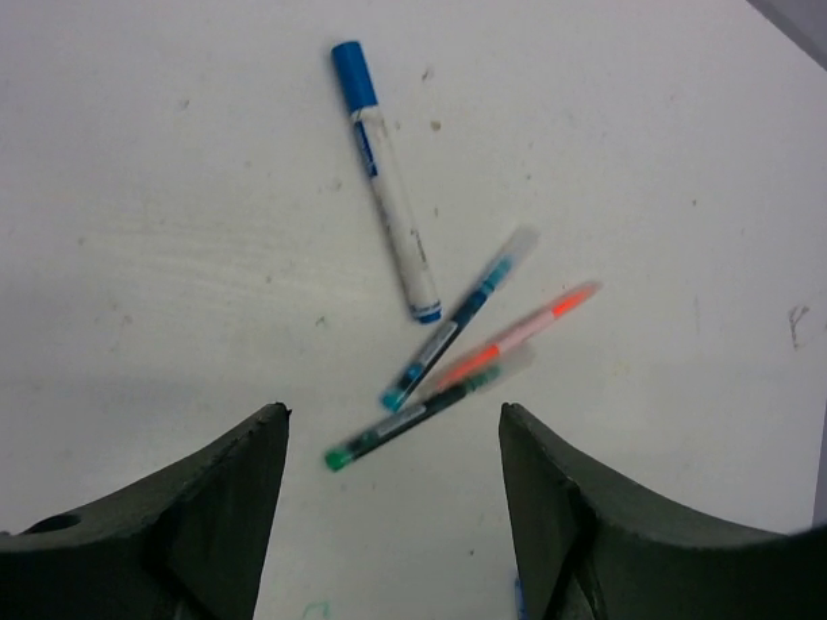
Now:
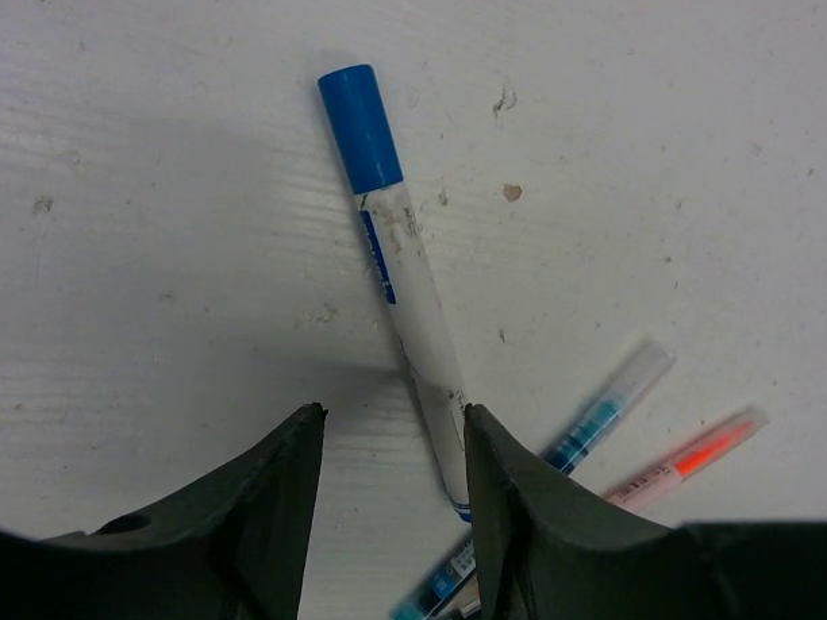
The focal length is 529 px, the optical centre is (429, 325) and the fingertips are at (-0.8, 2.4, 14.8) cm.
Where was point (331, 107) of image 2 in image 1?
[338, 63]
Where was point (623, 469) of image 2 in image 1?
[517, 312]
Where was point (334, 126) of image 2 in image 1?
[339, 73]
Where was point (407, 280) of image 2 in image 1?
[384, 160]
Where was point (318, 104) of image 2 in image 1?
[329, 64]
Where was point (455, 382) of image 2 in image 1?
[414, 226]
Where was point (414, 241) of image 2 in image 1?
[387, 139]
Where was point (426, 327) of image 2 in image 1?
[394, 192]
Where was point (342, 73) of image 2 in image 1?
[344, 45]
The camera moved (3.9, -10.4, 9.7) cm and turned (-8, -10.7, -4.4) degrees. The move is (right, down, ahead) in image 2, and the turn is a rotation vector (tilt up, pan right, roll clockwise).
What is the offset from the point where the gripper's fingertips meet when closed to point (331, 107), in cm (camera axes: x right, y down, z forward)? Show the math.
Same point in image 1: (338, 63)
Lens distortion: small
With the camera's turn undone = (338, 63) rotated by (8, 10.7, 4.4) degrees = (459, -36)
Disparity in y = -36 - 107 = -143 px
Pixels from centre = -36 - 325 = -361 px
Depth = (focal length * move down - pixels from centre * move ahead) / disparity = (529 * (-10.4) - (-361) * 9.7) / (-143) = (-5501.6 - (-3501.7)) / (-143) = -1999.9 / (-143) = 14.0 cm
Right of the camera = (x - centre x) * depth / focal length = (331 - 429) * 14.0 / 529 = -2.6 cm
Down from the camera = (y - centre y) * depth / focal length = (107 - 325) * 14.0 / 529 = -5.8 cm
From the fingertips = (right, down, depth) - fingertips = (-2.6, -5.8, 14.0) - (-0.8, 2.4, 14.8) = (-1.8, -8.2, -0.8) cm
Between the fingers? no
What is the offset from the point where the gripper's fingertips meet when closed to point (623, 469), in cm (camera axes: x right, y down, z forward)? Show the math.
Same point in image 1: (517, 312)
Lens distortion: small
With the camera's turn undone = (517, 312) rotated by (8, 10.7, 4.4) degrees = (629, 246)
Disparity in y = 246 - 469 = -223 px
Pixels from centre = 246 - 325 = -79 px
Depth = (focal length * move down - pixels from centre * move ahead) / disparity = (529 * (-10.4) - (-79) * 9.7) / (-223) = (-5501.6 - (-766.3)) / (-223) = -4735.3 / (-223) = 21.2 cm
Right of the camera = (x - centre x) * depth / focal length = (623 - 429) * 21.2 / 529 = 7.8 cm
Down from the camera = (y - centre y) * depth / focal length = (469 - 325) * 21.2 / 529 = 5.8 cm
From the fingertips = (right, down, depth) - fingertips = (7.8, 5.8, 21.2) - (-0.8, 2.4, 14.8) = (8.6, 3.4, 6.4) cm
Between the fingers? no
